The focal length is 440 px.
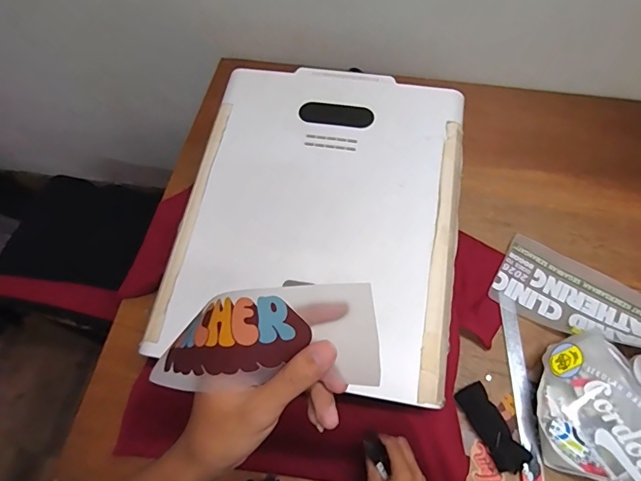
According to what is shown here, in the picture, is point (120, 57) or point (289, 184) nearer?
point (289, 184)

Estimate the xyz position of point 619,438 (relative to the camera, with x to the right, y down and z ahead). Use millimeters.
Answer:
(429, 285, 623)

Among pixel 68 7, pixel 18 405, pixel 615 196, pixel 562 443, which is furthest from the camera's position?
pixel 18 405

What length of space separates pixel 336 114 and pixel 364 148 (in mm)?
82

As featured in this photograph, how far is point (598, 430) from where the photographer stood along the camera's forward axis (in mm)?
634

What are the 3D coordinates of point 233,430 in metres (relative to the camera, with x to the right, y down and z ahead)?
(-0.054, 0.117, 0.269)

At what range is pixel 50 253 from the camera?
131.0 cm

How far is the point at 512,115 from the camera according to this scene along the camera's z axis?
3.048 ft

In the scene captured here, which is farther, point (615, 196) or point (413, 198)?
point (615, 196)

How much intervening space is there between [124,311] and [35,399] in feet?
3.346

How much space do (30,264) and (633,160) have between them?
154.5 centimetres

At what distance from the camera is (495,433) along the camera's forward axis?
642mm

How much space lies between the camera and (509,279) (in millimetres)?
758

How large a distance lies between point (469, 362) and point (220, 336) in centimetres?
54.2

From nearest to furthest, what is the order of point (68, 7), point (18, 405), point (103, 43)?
point (68, 7) → point (103, 43) → point (18, 405)

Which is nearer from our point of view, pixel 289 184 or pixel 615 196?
pixel 289 184

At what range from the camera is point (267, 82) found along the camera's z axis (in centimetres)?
75.3

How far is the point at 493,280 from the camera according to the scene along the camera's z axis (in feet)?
2.489

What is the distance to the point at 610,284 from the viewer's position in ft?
2.471

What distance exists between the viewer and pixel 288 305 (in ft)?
0.897

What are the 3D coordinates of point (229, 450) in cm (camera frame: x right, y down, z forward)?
(-5.7, 13.1, 27.2)

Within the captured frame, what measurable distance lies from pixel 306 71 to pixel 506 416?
658 mm

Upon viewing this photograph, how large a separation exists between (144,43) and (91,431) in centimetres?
120.5
